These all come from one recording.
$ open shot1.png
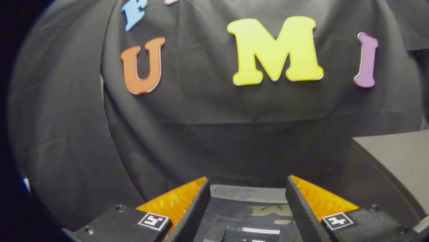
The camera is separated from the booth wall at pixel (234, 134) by 0.662 metres.
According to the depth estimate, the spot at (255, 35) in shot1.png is 0.528 metres from the camera.
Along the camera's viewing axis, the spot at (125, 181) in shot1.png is 0.879 metres out.
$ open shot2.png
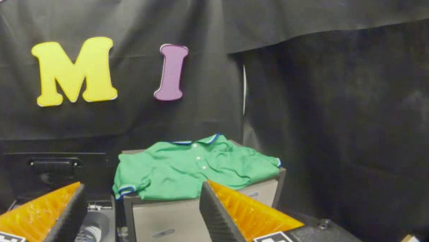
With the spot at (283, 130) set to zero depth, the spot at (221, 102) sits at 0.274 metres.
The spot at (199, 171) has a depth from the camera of 0.533 metres.
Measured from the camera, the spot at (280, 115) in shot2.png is 0.871 metres away.
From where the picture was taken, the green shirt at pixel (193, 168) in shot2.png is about 0.546 metres away.
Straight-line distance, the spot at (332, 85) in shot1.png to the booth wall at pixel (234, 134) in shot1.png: 0.457 metres.
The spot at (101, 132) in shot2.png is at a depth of 0.925 metres.
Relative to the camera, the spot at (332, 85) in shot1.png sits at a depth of 0.481 metres.
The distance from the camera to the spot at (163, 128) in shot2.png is 1.055 metres.
